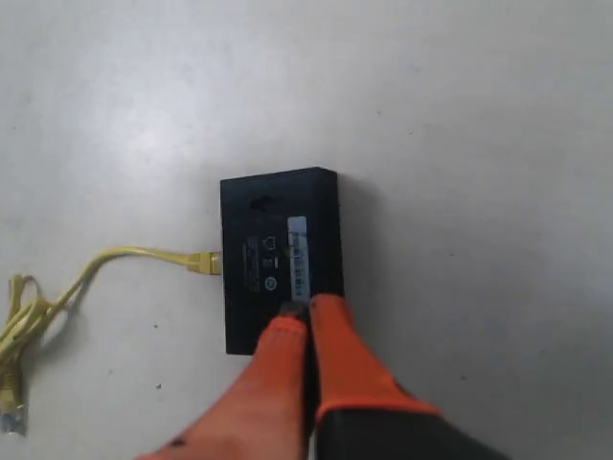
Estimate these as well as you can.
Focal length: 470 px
Q: How much distance lies between the box at [277, 257] and the surface at [597, 111], point to point?
A: about 14.1 cm
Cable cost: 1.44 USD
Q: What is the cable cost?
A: The cable cost is 1.44 USD.
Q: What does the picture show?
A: A black box-shaped electronic device with a yellow cable plugged into it lies on a pale grey surface, with orange gripper fingers in front of it.
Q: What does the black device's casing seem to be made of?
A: Black plastic
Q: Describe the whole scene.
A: A black electronic device with a barcode label lies on a pale grey surface marked with a few small dark specks. A yellow cable runs from its left side to a bundled coil at the left edge of the photo. Orange and black gripper fingers reach in from the bottom.
